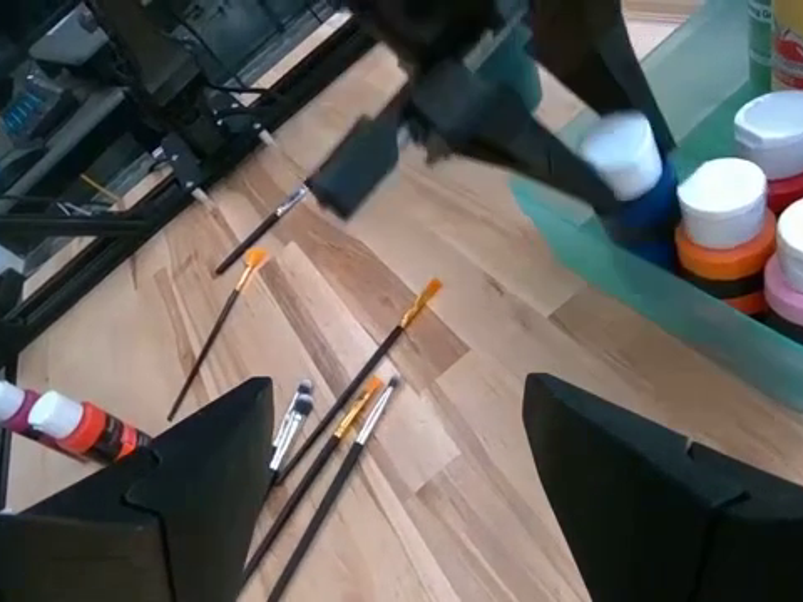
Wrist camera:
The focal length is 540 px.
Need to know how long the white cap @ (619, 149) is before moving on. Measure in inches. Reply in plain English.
Taking its longest dimension, the white cap @ (619, 149) measures about 1.3 inches.
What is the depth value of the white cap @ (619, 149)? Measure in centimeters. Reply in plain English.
The z-distance from the camera to the white cap @ (619, 149) is 20.4 centimeters.
